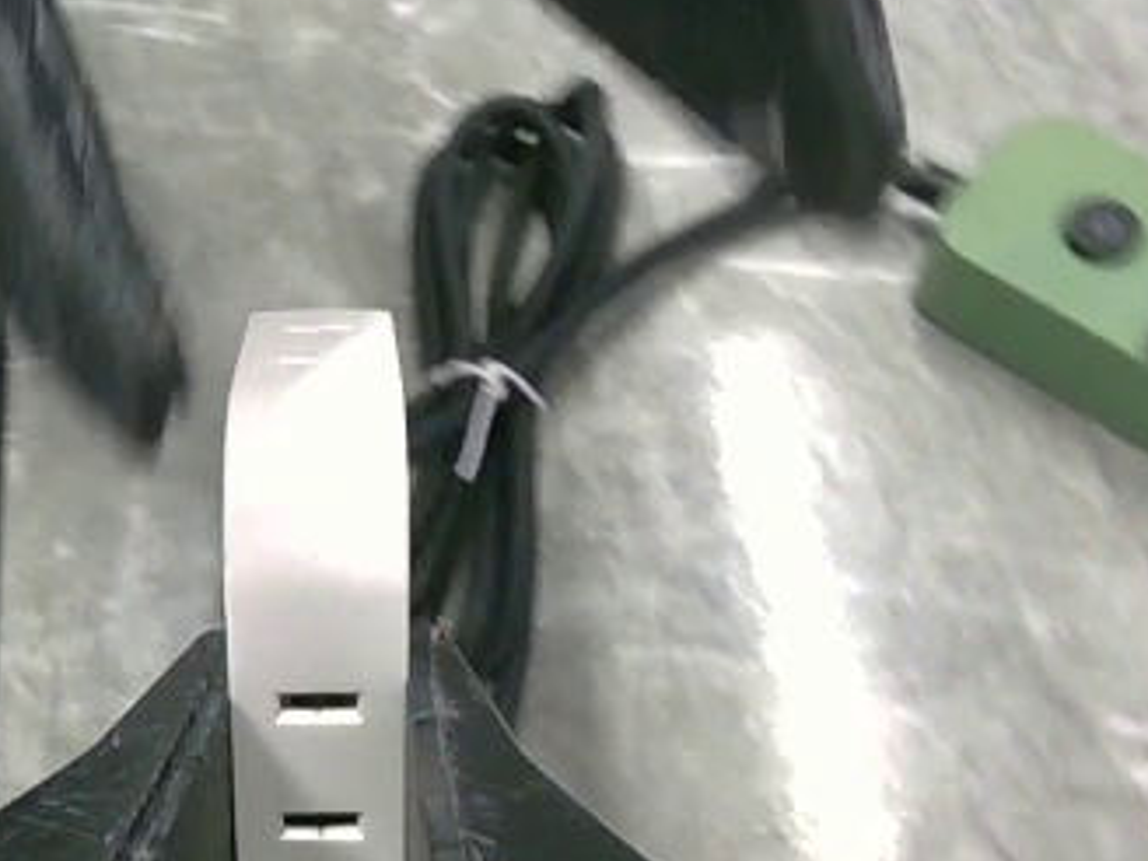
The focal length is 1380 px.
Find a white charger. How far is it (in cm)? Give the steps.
Location: (320, 407)
Endpoints: (229, 645), (407, 645)
Size in pixels = 407 − 229 = 178 px
True size ≈ 1.6 cm
Depth = focal length × true size / size in pixels = 1380 × 1.6 / 178 = 12.4 cm
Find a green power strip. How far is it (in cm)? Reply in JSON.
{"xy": [1058, 313], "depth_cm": 29.5}
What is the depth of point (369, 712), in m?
0.125
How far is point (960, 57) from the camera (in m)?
0.359
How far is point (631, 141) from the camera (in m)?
0.367
